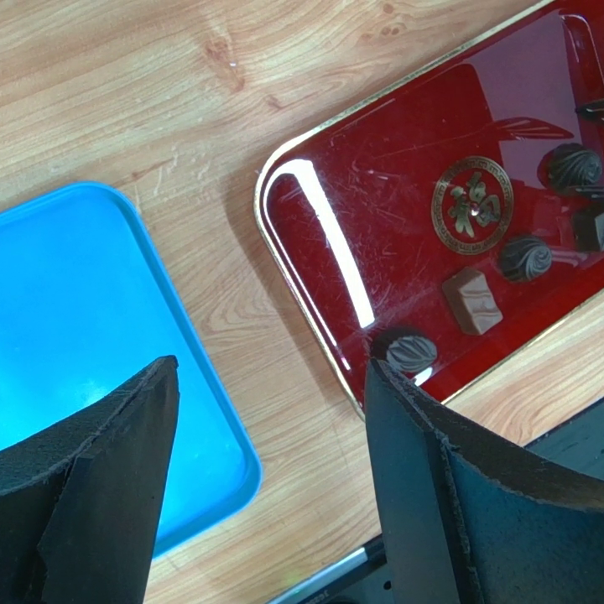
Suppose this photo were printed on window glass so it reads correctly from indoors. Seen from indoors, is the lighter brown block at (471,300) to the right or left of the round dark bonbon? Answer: Left
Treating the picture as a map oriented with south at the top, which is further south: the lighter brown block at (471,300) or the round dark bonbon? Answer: The round dark bonbon
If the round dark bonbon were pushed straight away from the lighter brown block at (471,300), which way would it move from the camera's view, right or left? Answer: Right
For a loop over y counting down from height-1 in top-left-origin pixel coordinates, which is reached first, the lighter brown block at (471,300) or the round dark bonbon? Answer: The lighter brown block
